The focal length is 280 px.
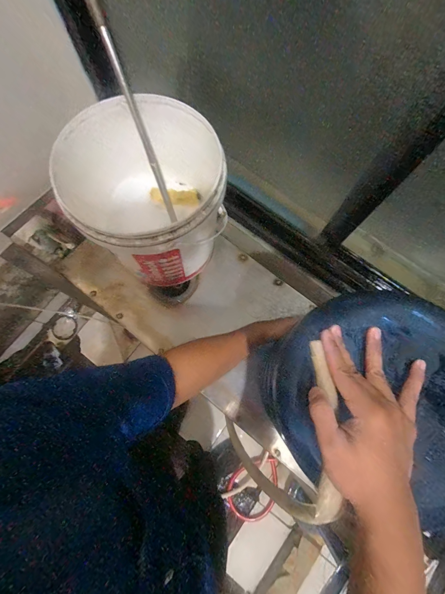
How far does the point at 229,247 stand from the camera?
0.734 m

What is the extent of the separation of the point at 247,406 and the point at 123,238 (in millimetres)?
470

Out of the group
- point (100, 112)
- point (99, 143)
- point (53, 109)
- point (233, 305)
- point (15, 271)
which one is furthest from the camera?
point (15, 271)

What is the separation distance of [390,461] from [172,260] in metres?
0.465

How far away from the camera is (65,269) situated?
728mm

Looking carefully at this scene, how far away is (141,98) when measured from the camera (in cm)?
51.4

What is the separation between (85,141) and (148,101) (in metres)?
0.143

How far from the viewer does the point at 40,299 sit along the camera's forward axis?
1131 millimetres

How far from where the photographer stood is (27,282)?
104.3 centimetres

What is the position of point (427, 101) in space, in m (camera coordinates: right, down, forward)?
(0.413, -0.393, 0.554)

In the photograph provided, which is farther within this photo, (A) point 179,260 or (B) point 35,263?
(B) point 35,263

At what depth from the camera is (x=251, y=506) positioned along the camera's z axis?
46.43 inches

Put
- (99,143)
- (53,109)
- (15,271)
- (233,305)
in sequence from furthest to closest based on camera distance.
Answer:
1. (15,271)
2. (53,109)
3. (233,305)
4. (99,143)

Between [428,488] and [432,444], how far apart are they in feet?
0.253

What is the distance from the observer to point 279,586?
1061mm

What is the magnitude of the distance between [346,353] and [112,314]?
58.0 centimetres

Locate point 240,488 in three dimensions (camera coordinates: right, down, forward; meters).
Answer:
(0.079, 0.833, 1.196)

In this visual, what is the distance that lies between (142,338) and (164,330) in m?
0.060

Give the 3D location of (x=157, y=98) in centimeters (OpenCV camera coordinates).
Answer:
(-12.6, -38.3, 53.2)

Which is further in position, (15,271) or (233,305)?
(15,271)

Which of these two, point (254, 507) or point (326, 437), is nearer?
point (326, 437)

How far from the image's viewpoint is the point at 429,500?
0.489 meters

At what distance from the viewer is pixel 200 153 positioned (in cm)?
66.6
